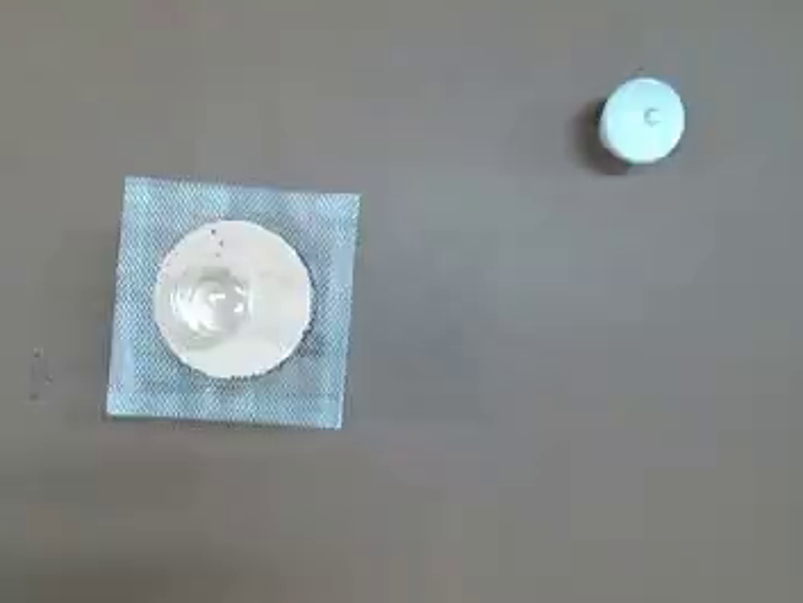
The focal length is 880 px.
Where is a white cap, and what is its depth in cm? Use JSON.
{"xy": [640, 126], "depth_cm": 54.8}
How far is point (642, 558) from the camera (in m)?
0.604
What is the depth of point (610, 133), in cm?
55.0
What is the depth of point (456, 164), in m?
0.587
